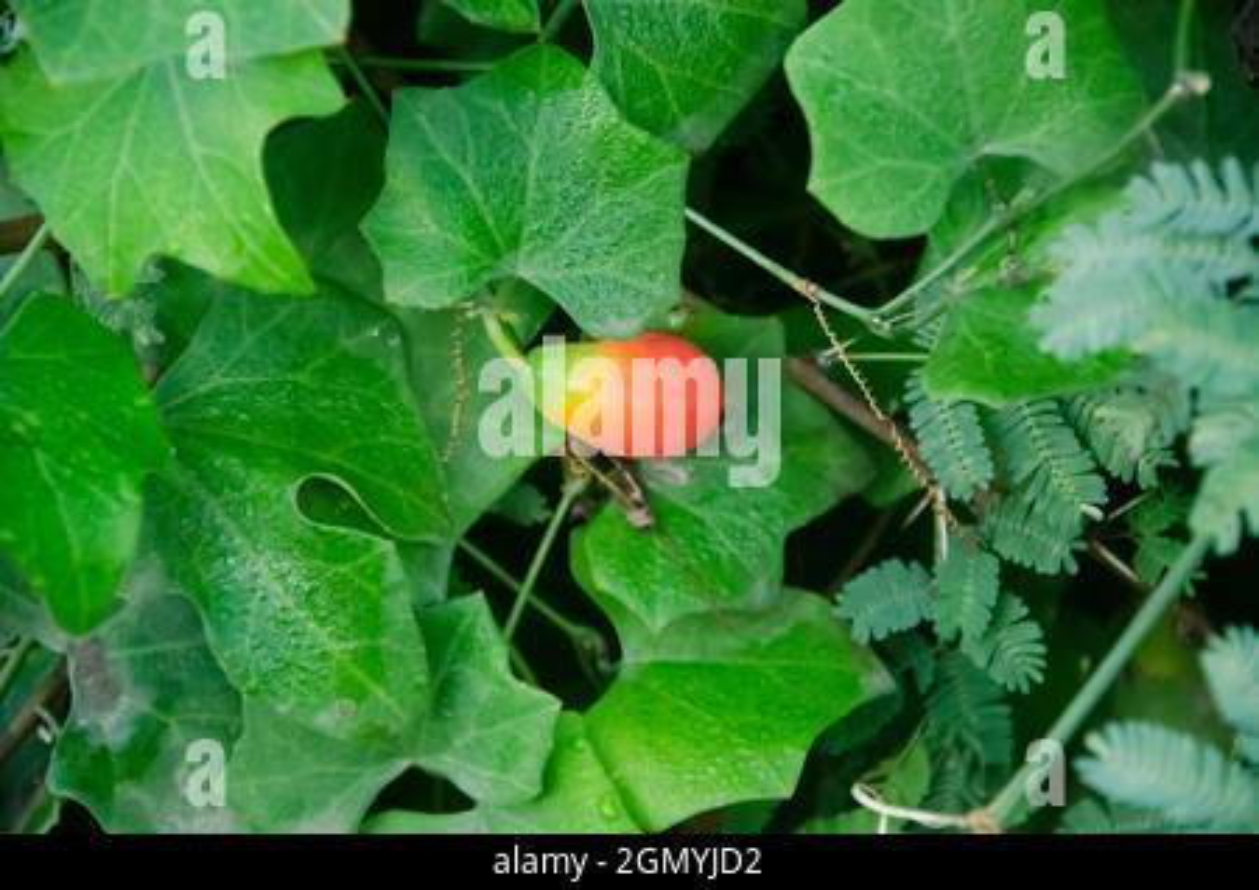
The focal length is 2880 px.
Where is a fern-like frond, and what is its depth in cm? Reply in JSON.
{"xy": [1039, 488], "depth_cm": 66.2}
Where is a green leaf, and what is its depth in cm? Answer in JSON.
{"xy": [253, 519], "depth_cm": 65.2}
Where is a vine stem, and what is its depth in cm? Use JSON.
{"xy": [1103, 675], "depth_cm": 59.1}
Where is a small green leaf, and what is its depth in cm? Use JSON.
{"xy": [530, 197], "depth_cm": 65.7}
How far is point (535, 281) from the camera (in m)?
0.657
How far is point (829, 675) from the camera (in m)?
0.676
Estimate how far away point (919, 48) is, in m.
0.640
